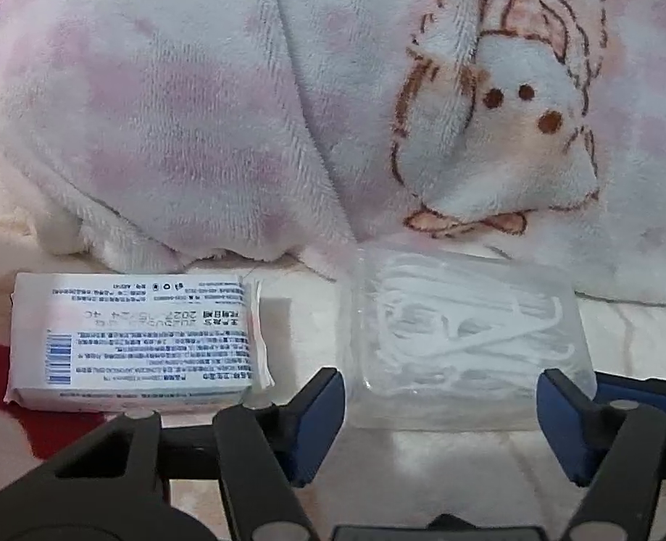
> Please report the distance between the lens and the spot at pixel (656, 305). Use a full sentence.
The spot at pixel (656, 305) sits 0.244 meters from the camera.
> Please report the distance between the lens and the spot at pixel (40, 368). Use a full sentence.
The spot at pixel (40, 368) sits 0.144 meters from the camera.
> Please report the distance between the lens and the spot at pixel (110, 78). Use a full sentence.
The spot at pixel (110, 78) sits 0.152 meters from the camera.
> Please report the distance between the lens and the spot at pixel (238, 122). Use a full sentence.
The spot at pixel (238, 122) sits 0.163 meters from the camera.
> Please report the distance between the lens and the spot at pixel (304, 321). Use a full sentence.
The spot at pixel (304, 321) sits 0.198 meters from the camera.
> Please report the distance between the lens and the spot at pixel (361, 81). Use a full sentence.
The spot at pixel (361, 81) sits 0.168 meters from the camera.
